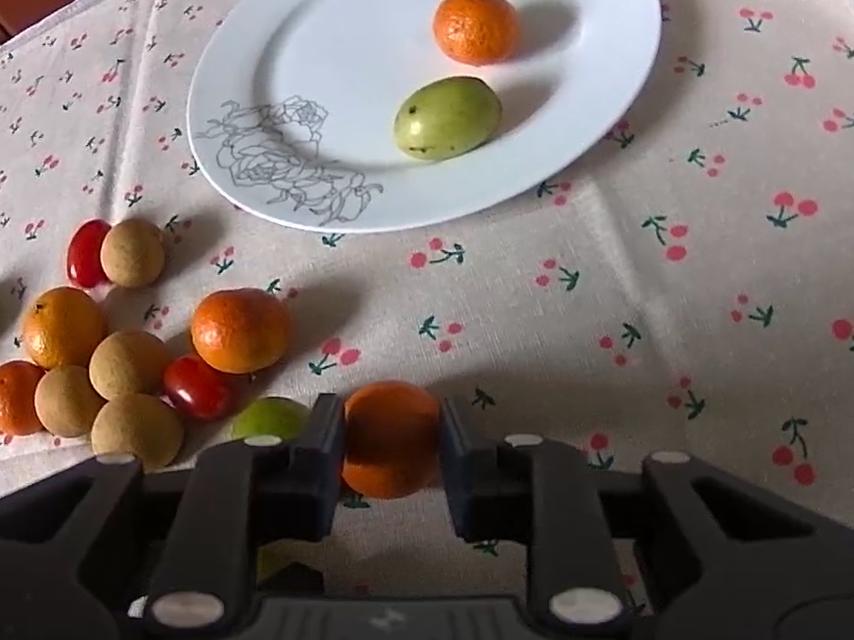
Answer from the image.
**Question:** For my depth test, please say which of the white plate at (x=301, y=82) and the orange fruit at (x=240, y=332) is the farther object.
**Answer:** The white plate.

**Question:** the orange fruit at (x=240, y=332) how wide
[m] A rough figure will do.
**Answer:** Approx. 0.03 meters.

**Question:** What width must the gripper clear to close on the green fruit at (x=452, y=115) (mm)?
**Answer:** Approx. 26 millimeters.

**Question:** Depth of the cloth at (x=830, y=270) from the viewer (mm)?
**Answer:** Approx. 171 millimeters.

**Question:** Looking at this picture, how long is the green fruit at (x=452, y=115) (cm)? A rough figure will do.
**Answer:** Approx. 4 centimeters.

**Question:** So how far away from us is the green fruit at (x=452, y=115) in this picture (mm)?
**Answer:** Approx. 221 millimeters.

